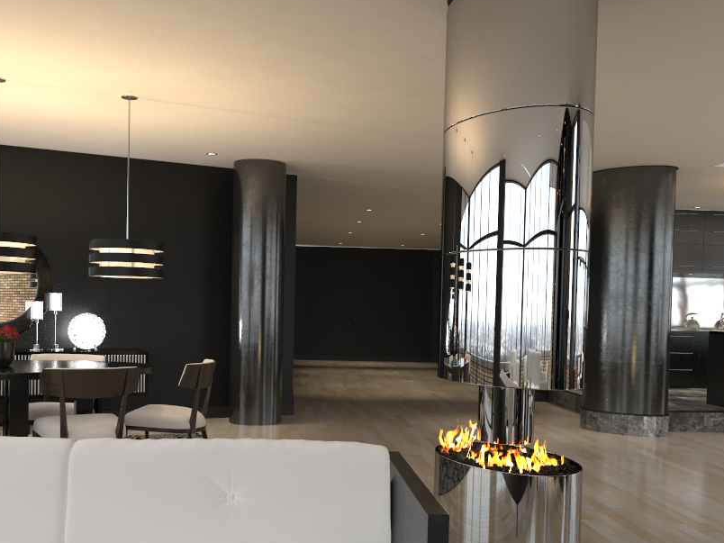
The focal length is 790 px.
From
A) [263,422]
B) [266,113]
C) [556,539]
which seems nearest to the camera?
[556,539]

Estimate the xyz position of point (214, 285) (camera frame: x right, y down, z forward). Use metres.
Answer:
(-1.60, 0.16, 8.62)

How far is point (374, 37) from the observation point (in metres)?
4.57

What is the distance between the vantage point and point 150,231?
8.32m

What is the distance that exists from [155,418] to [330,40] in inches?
113

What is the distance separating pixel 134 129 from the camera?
6.95 m

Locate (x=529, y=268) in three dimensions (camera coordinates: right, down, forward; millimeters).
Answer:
(700, -9, 3377)

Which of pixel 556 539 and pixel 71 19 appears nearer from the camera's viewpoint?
pixel 556 539

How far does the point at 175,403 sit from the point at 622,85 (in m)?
5.42

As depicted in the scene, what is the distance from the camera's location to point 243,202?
8.22 m

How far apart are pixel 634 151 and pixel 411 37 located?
375 centimetres

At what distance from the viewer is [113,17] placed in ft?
14.1

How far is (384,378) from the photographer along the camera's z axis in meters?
14.2

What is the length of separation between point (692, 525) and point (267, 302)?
15.5ft

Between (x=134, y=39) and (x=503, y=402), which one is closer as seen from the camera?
(x=503, y=402)

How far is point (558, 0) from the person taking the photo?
3.42 meters

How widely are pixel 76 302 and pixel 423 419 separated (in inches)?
156

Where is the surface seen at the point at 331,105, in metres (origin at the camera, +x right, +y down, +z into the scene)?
(-0.23, -1.23, 6.06)

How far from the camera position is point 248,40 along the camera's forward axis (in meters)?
4.65

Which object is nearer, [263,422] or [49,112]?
[49,112]

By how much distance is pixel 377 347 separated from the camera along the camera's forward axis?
19.2 metres

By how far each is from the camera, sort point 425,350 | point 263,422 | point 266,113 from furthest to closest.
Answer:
point 425,350
point 263,422
point 266,113

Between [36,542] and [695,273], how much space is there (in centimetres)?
1083
